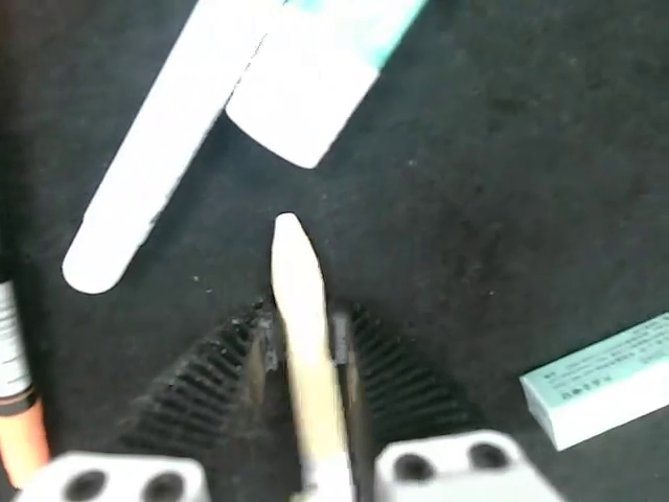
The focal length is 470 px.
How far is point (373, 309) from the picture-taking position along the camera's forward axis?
12.9cm

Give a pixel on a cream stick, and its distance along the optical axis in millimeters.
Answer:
(298,272), 122 millimeters

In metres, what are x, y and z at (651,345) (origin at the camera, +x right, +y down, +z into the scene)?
(0.096, 0.029, 0.142)

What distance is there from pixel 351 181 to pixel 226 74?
3.7 centimetres

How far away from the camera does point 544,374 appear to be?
0.479 ft

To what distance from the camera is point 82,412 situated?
0.132 metres

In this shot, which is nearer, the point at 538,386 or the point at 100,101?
the point at 100,101

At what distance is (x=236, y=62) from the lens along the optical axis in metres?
0.094

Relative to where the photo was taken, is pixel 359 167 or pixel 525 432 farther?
pixel 525 432

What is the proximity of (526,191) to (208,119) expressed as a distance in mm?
79

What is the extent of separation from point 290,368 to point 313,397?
0.010m

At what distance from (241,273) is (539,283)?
81mm

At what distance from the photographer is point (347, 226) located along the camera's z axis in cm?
11.8

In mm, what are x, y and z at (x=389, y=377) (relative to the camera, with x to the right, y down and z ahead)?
(13, 28, 102)

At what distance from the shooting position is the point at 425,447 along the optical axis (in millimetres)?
81

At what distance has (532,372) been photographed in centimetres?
14.7

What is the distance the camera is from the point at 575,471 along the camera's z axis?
0.550 ft
